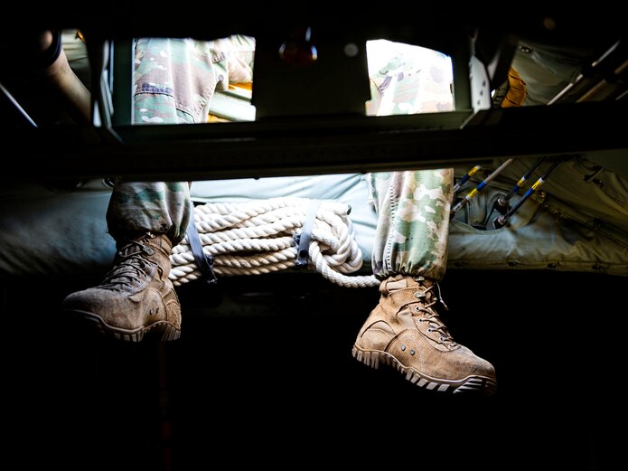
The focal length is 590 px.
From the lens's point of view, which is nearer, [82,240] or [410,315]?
[410,315]

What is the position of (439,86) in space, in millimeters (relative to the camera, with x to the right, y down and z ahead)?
(347, -412, 1614)

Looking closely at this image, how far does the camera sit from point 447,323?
8.50ft

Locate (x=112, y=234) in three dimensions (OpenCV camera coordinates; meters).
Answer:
(-0.52, 0.00, 1.51)

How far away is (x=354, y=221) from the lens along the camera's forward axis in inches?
77.2

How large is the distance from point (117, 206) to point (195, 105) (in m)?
0.36

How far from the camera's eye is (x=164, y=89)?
1.50 meters

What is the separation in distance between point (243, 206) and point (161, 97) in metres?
0.48

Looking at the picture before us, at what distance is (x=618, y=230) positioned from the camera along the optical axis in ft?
6.53

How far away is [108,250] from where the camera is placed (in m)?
1.83

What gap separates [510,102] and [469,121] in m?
0.76

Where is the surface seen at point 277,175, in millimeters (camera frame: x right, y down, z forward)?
(-68, -113, 1113)

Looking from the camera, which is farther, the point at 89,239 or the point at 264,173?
the point at 89,239

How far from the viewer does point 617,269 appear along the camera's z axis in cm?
200

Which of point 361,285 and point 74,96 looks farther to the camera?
point 361,285

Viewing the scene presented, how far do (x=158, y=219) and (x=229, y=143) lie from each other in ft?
1.72

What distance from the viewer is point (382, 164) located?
1056 millimetres

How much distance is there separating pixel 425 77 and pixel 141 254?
2.94 ft

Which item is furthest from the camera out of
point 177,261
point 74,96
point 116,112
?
point 177,261

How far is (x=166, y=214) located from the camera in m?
1.49

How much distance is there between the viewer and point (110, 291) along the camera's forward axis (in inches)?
51.3

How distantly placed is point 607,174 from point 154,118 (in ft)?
4.38

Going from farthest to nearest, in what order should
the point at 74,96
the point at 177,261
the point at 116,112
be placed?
the point at 177,261 → the point at 74,96 → the point at 116,112
